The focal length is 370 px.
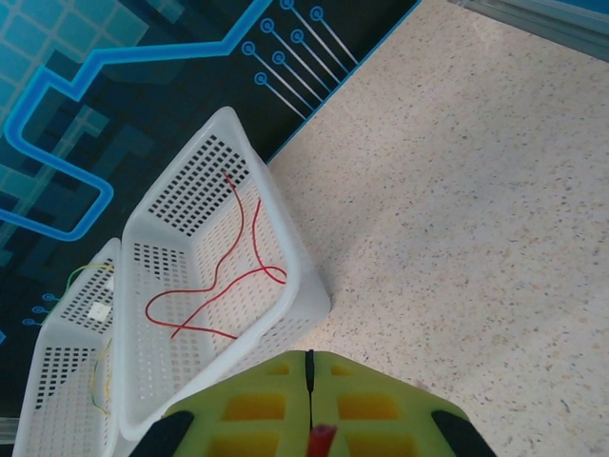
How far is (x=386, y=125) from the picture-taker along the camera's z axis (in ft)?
1.45

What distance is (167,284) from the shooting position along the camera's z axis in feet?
1.76

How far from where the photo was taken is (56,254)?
1.943 ft

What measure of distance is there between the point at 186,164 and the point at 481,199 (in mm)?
400

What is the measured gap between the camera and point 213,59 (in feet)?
1.57

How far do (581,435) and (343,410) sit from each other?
9.58 inches

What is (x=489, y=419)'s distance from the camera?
0.26 meters

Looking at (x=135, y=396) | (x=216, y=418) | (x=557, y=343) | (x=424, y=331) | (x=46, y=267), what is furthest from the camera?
(x=46, y=267)

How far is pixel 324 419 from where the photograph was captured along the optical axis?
61 millimetres

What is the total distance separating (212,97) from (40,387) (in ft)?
1.73

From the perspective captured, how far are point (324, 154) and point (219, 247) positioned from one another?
8.25 inches

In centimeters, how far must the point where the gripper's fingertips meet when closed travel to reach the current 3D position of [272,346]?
28.5

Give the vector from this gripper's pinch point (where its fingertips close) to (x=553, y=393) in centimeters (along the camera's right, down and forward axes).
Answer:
(16.2, 7.2, 15.1)

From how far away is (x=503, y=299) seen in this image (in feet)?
0.94

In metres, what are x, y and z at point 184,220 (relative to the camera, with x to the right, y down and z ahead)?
(-0.194, -0.019, 0.594)

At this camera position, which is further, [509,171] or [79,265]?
[79,265]

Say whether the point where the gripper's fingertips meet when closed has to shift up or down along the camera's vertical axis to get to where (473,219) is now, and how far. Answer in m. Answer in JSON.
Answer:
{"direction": "up", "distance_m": 0.046}

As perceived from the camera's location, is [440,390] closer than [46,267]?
Yes

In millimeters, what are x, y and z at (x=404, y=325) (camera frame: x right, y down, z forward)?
(88, 82, 330)

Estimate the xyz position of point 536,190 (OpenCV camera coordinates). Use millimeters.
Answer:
(187, -34, 300)

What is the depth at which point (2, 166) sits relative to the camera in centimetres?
48.2

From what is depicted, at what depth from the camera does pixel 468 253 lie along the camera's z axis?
31.7 centimetres

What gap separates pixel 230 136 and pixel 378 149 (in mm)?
217

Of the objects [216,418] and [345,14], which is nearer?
[216,418]

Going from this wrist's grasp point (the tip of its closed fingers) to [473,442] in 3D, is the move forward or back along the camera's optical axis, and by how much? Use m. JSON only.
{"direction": "back", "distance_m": 0.038}

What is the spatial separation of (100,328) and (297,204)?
468 mm

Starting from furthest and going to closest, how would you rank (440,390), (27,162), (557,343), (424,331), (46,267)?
(46,267), (27,162), (424,331), (440,390), (557,343)
